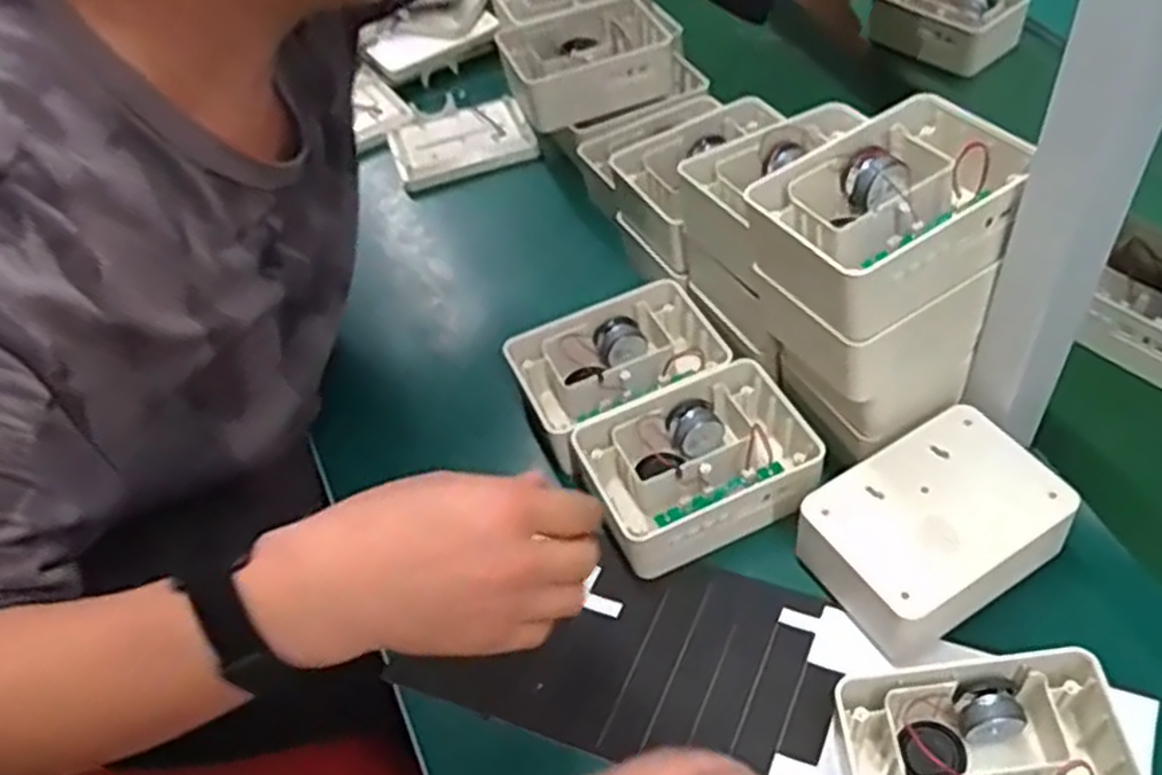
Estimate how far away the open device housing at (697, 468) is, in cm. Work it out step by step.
Endpoints: (607, 530), (814, 431)
Actual size ≈ 15.5 cm
Size in the image = √((814 - 607)² + (530 - 431)²) = 229 px
Focal length ≈ 880 px
Distance = focal length · actual size / size in the image = 880 · 15.5 / 229 = 59.6 cm
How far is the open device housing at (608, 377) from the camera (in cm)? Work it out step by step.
Endpoints: (530, 417), (689, 295)
Actual size ≈ 14.8 cm
Size in the image = √((689 - 530)² + (417 - 295)²) = 200 px
Distance = focal length · actual size / size in the image = 880 · 14.8 / 200 = 65.1 cm
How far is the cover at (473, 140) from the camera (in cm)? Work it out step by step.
Endpoints: (394, 163), (529, 125)
Actual size ≈ 14.0 cm
Size in the image = √((529 - 394)² + (163 - 125)²) = 140 px
Distance = focal length · actual size / size in the image = 880 · 14.0 / 140 = 88.0 cm
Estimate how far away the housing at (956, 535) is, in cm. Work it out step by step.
Endpoints: (836, 602), (1032, 454)
Actual size ≈ 15.2 cm
Size in the image = √((1032 - 836)² + (602 - 454)²) = 246 px
Distance = focal length · actual size / size in the image = 880 · 15.2 / 246 = 54.4 cm
